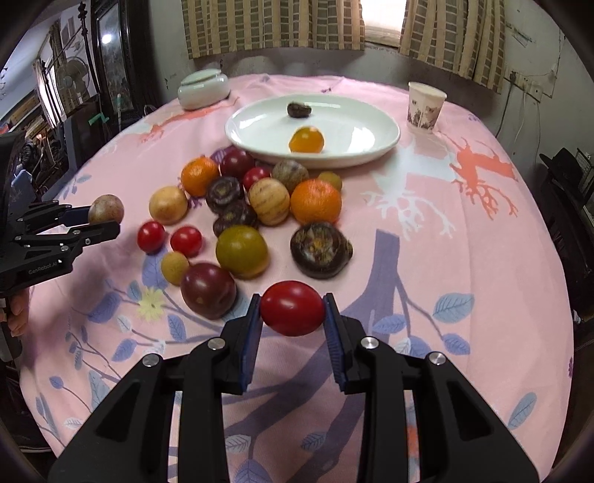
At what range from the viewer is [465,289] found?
0.507 feet

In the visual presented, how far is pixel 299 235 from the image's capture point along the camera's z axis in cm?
17.8

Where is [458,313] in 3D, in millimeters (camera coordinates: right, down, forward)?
(133, 58, 144)

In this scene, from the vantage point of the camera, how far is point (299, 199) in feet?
0.634

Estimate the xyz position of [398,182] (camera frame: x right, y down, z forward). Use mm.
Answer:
(123, -71, 244)

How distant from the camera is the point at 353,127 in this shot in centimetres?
32.7

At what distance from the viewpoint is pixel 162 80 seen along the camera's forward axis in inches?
42.23

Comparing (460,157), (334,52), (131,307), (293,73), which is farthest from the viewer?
(293,73)

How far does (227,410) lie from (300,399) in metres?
0.049

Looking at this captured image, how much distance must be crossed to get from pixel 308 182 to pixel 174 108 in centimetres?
54.0

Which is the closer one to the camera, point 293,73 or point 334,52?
point 334,52

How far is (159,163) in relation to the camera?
30.6 cm

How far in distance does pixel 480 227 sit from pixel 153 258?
0.347m

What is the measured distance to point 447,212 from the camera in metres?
0.207

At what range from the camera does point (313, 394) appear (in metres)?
0.124

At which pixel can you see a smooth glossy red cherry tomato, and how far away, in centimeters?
(291,308), 10.2 centimeters

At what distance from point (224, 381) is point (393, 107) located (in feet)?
1.711
